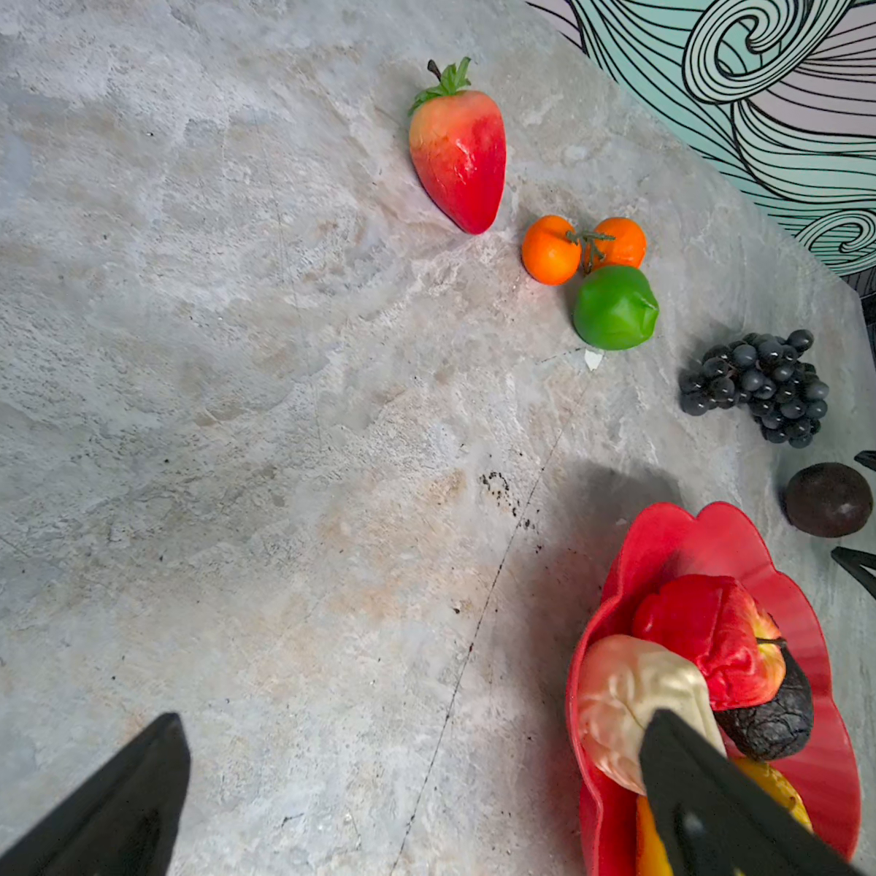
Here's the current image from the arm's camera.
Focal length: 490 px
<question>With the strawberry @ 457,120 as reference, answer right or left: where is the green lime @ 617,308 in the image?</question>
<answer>Right</answer>
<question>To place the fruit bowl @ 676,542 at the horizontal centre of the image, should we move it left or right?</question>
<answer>Left</answer>
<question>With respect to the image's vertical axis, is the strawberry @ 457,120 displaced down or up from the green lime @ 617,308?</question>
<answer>Up</answer>
